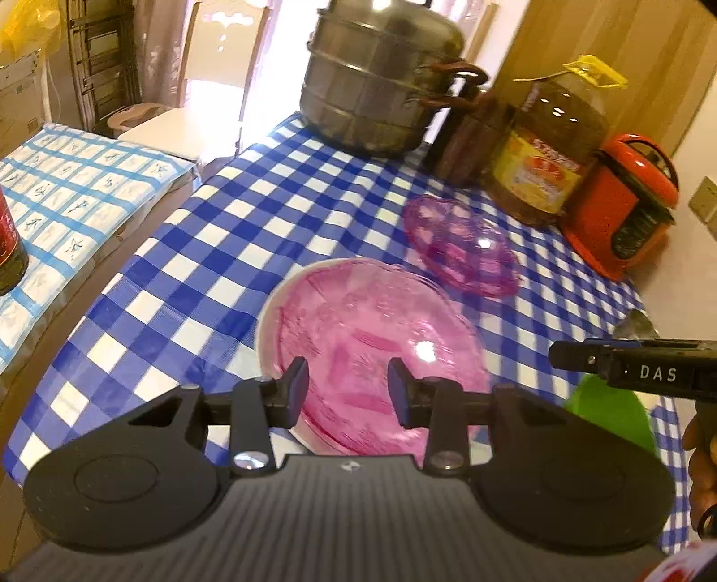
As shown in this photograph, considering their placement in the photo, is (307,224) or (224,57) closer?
(307,224)

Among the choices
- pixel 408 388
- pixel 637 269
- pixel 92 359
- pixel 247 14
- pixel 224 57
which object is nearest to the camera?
pixel 408 388

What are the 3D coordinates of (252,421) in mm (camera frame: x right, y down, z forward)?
(-24, 34, 75)

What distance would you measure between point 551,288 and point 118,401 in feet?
1.878

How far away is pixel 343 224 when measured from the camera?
1.354 feet

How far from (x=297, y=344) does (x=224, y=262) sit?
0.124m

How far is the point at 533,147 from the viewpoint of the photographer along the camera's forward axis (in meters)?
0.481

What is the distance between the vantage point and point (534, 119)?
1.516 feet

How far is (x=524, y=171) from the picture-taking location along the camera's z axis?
1.682ft

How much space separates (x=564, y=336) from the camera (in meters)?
0.397

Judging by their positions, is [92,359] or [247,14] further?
[247,14]

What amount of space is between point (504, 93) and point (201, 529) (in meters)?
0.747

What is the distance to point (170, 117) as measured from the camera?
1.153 metres

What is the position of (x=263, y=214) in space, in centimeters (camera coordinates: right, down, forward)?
(-10.4, -8.2, 38.5)

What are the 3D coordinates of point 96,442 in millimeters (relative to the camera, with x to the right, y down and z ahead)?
(-58, 36, 53)

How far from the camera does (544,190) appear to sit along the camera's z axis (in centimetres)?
51.2

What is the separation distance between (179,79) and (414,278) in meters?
1.506

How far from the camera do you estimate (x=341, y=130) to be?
526 millimetres

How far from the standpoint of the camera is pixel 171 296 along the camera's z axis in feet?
0.906

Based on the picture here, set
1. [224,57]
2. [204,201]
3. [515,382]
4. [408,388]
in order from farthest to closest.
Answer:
1. [224,57]
2. [204,201]
3. [515,382]
4. [408,388]

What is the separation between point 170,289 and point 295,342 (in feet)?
0.432

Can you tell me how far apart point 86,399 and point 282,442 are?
162mm

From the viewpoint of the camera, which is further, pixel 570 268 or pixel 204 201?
pixel 570 268
